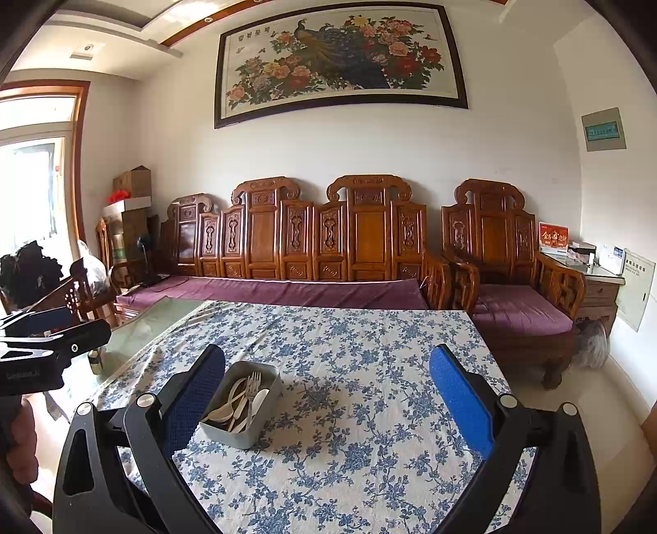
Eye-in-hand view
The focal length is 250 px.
<question>What's the depth of the surface at (x=153, y=118) in this frame? A rough figure will do.</question>
<answer>1.6 m</answer>
<question>What distance is the surface at (x=362, y=149) from the camera at? A rough figure will do.</question>
<answer>1.4 m</answer>
<question>what is distance of the surface at (x=194, y=307) to the camera
A rough figure will do.</question>
<answer>1.0 m</answer>
<question>Give an estimate of the distance between the surface at (x=461, y=254) and the surface at (x=428, y=87). A rough figure will do.</question>
<answer>1.1 m</answer>
<question>Compute the norm of the vector from the surface at (x=125, y=265) to the surface at (x=153, y=118). A rough figure will do.</question>
<answer>1.4 m</answer>
<question>whether the surface at (x=428, y=87) is farther from the viewer than the surface at (x=125, y=265)</question>
<answer>no</answer>
